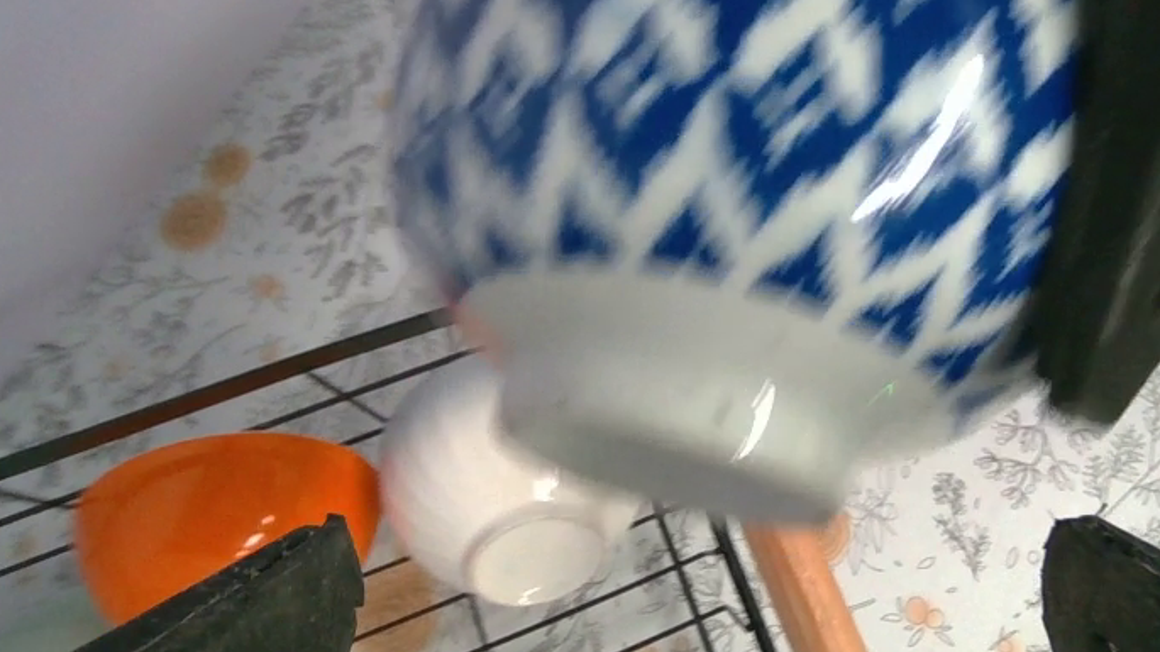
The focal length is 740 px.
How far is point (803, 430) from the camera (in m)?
0.079
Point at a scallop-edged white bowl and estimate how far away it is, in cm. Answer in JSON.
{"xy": [507, 525], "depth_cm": 27.5}
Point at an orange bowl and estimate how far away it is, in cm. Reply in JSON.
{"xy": [207, 497], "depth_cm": 27.9}
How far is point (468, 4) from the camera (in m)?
0.084
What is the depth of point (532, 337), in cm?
8.5
